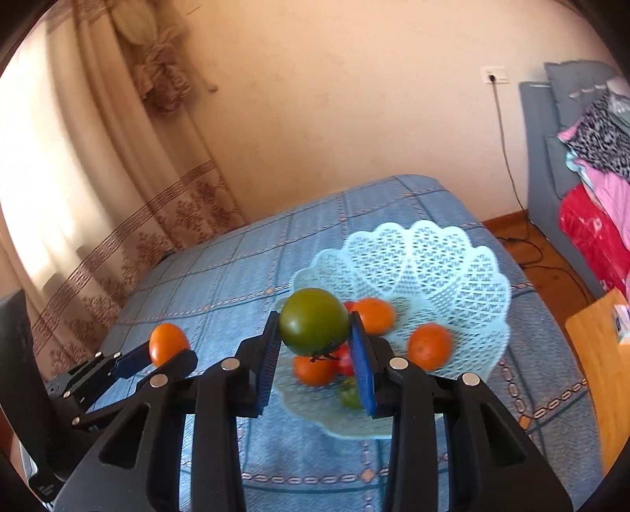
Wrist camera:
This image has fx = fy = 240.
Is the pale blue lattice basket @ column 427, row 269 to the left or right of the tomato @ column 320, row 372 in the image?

right

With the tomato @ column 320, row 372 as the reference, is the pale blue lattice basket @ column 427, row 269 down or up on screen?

up

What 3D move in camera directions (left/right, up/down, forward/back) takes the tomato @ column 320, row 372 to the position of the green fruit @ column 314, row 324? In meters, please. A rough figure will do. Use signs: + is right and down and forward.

-0.01, -0.06, -0.07

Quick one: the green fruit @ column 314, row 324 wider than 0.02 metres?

Yes.

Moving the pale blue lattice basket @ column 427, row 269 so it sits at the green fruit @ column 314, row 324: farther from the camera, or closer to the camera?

closer

